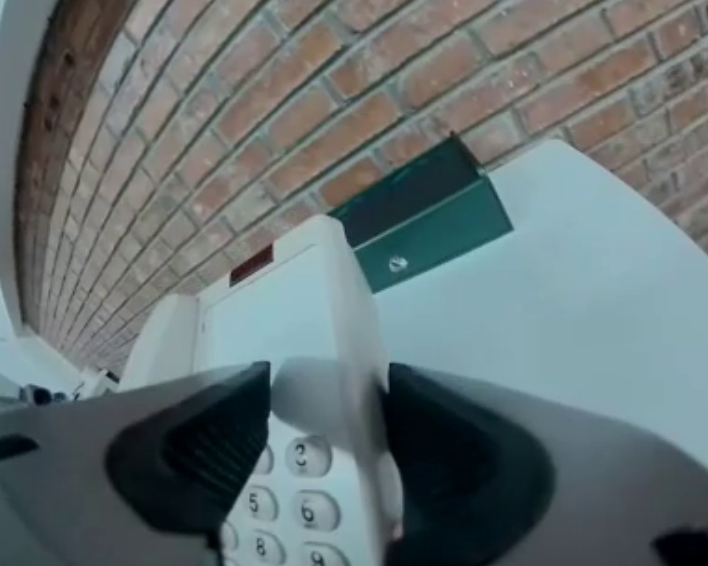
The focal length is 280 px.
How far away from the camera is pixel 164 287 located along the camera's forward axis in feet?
2.181

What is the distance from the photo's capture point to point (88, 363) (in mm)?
1473

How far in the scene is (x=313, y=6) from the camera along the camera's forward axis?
240 millimetres

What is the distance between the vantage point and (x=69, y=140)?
1.269 ft

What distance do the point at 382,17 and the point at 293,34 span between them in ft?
0.380

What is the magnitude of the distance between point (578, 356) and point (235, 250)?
542mm

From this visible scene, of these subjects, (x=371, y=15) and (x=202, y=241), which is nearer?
(x=371, y=15)

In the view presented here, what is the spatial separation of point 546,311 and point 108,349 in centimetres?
167.4

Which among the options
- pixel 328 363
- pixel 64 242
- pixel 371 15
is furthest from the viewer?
pixel 64 242

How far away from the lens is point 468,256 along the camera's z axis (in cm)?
29.3

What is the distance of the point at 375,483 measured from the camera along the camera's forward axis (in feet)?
0.284

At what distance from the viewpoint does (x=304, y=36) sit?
0.872 ft

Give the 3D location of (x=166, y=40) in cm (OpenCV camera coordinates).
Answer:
(-27.5, -35.0, 26.5)

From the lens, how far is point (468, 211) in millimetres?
261

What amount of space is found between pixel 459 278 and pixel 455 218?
0.199 feet

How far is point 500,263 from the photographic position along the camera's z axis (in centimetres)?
26.3

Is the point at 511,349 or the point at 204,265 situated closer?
the point at 511,349

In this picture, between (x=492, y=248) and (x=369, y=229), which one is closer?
(x=492, y=248)

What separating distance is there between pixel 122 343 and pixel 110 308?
1.000 ft

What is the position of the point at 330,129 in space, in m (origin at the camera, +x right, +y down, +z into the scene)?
(-0.030, -0.211, 0.350)

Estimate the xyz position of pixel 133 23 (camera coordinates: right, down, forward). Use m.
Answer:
(-0.338, -0.387, 0.240)

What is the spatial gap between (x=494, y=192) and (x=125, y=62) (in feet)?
1.890

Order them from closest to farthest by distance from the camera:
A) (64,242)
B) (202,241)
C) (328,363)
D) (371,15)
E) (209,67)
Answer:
(328,363) → (371,15) → (209,67) → (202,241) → (64,242)
